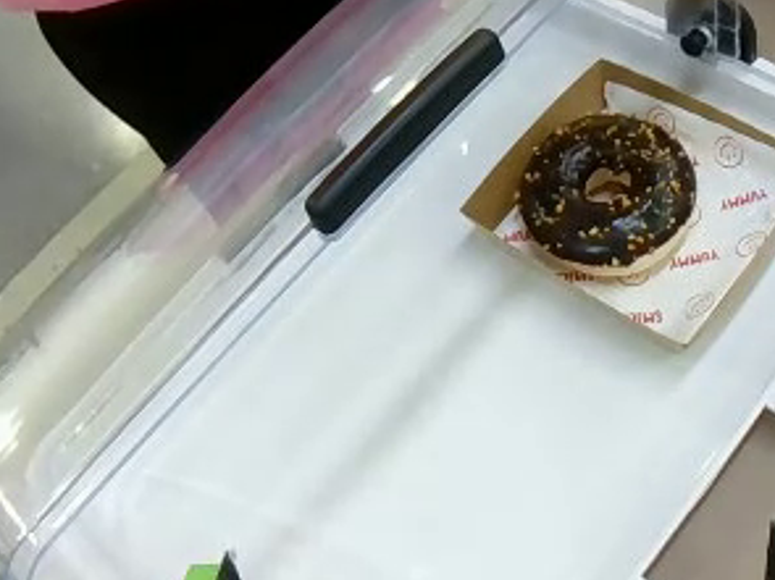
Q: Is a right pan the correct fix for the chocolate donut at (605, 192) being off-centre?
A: yes
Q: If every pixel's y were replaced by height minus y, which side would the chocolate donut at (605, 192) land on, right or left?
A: right
